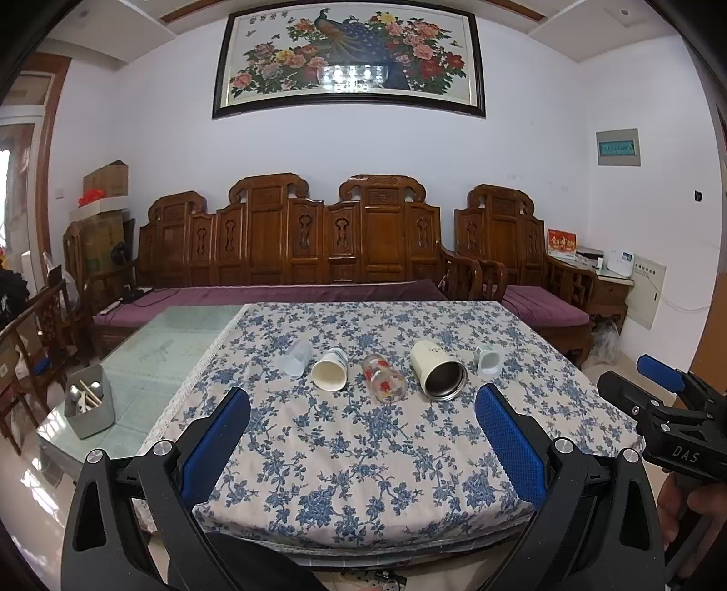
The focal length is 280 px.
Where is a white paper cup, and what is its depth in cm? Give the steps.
Location: (330, 369)
Endpoints: (329, 349), (329, 391)
Apparent size = 391 − 349 = 42 px
True size ≈ 8.8 cm
Distance = focal length × true size ÷ apparent size = 280 × 8.8 ÷ 42 = 58.7 cm
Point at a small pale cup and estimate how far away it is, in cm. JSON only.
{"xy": [487, 359], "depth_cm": 58.7}
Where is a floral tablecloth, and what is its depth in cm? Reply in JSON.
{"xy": [364, 478], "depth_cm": 35.7}
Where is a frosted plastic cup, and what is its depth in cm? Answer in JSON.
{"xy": [296, 358], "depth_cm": 58.4}
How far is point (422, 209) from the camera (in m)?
1.606
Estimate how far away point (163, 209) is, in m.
1.516
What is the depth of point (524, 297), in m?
1.378
